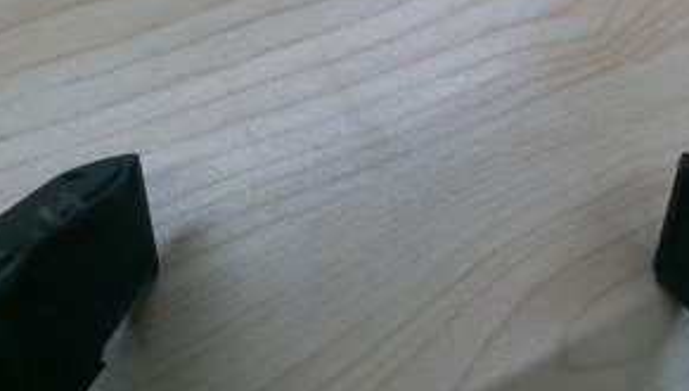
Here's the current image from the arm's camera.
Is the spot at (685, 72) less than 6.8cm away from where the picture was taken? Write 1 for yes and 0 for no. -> 0
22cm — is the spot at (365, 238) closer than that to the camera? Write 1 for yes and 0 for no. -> 1
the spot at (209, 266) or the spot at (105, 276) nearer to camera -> The spot at (105, 276)
